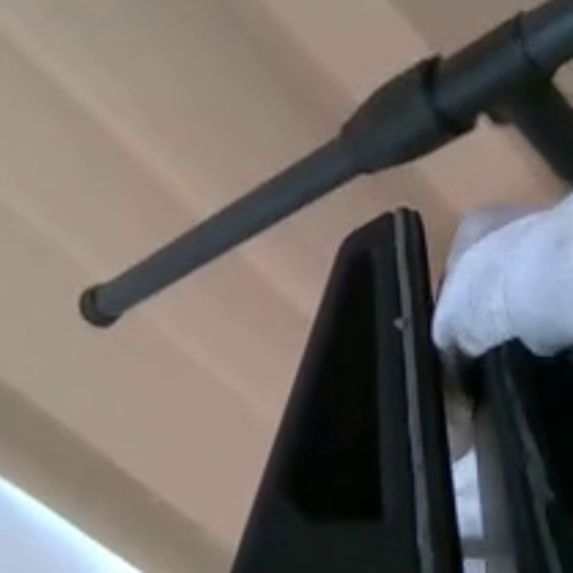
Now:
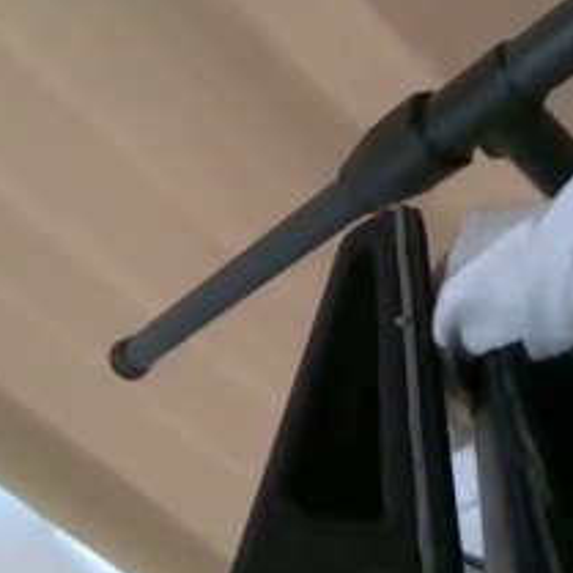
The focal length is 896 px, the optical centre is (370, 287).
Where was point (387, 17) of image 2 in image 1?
out of view
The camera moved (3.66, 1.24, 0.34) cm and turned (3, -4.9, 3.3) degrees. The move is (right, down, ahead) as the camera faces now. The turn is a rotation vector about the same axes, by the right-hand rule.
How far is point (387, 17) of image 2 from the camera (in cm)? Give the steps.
Match in image 1: out of view, so can't triangulate
Depth by eye ≈ 51.9 cm
